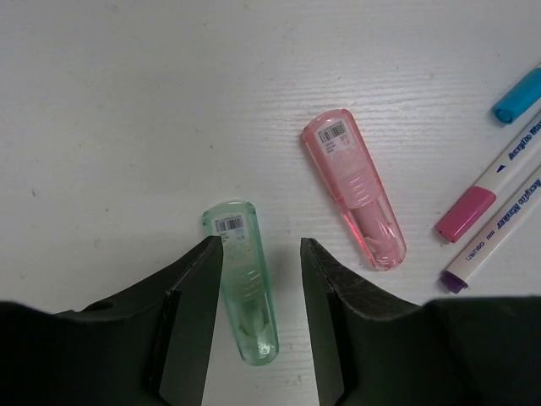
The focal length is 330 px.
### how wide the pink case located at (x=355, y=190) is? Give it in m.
0.025 m.

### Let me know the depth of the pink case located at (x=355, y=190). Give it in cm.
16.2 cm.

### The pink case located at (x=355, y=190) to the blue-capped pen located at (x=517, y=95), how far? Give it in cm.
9.7 cm.

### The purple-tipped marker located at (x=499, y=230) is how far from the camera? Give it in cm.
16.8 cm.

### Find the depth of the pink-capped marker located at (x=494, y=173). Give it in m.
0.168 m.

